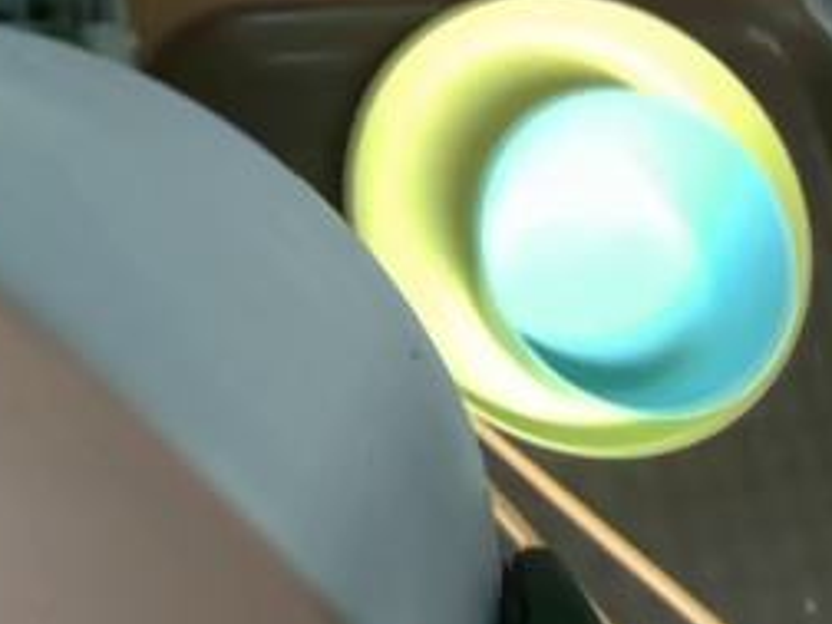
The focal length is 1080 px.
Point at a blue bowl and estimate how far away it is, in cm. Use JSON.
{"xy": [635, 249], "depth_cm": 42.6}
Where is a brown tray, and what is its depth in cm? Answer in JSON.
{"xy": [820, 523], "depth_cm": 41.4}
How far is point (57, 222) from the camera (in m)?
0.066
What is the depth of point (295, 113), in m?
0.407
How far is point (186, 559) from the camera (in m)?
0.112
